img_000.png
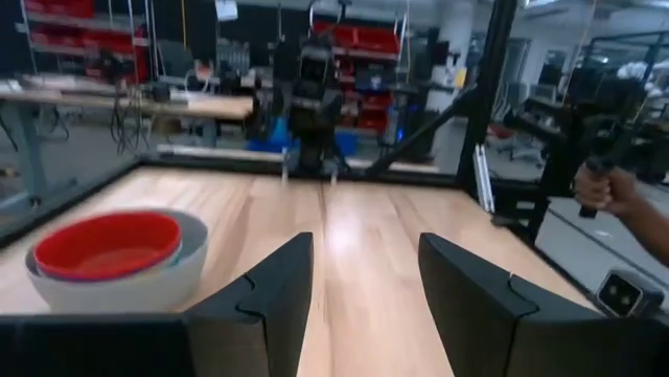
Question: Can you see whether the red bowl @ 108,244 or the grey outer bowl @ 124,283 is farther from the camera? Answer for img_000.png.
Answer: Between the grey outer bowl @ 124,283 and the red bowl @ 108,244, the one that lies farther from the camera is the red bowl.

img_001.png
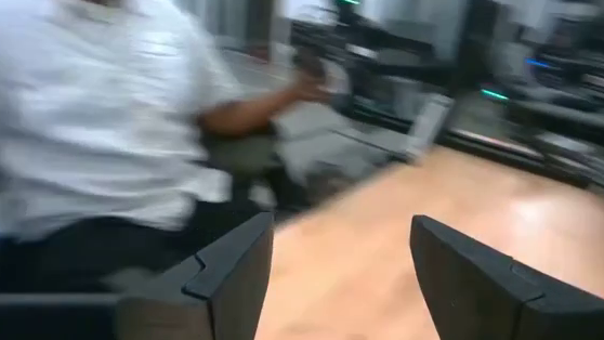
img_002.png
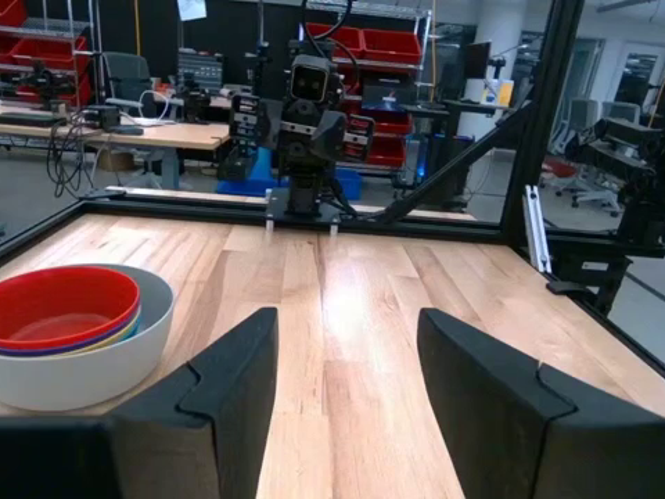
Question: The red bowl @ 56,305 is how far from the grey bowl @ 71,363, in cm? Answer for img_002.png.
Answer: The real-world distance between the grey bowl @ 71,363 and the red bowl @ 56,305 is approximately 11.2 centimeters.

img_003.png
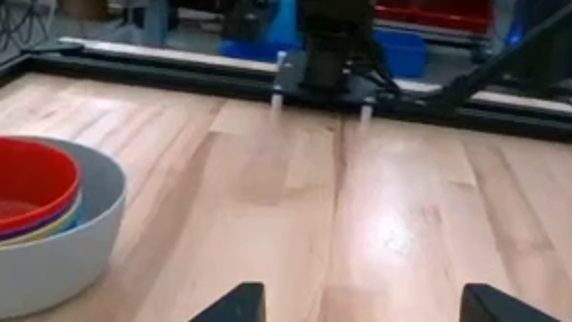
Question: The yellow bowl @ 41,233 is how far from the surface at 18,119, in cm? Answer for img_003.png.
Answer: The 3D distance between the surface at 18,119 and the yellow bowl @ 41,233 comes to 33.6 centimeters.

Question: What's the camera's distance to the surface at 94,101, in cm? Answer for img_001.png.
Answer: Measured from the camera, the surface at 94,101 is 60.9 centimeters away.

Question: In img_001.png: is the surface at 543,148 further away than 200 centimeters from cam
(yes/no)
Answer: No.

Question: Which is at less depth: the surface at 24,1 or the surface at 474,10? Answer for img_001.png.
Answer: Of the surface at 24,1 and the surface at 474,10, the shallower in depth is the surface at 24,1.

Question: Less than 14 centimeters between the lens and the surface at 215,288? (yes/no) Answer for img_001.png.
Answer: Yes.

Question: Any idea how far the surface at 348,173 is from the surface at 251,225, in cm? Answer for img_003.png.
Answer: The segment joining the surface at 348,173 and the surface at 251,225 has a length of 14.9 centimeters.

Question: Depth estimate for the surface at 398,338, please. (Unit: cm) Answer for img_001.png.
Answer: The surface at 398,338 is at a depth of 29.4 centimeters.

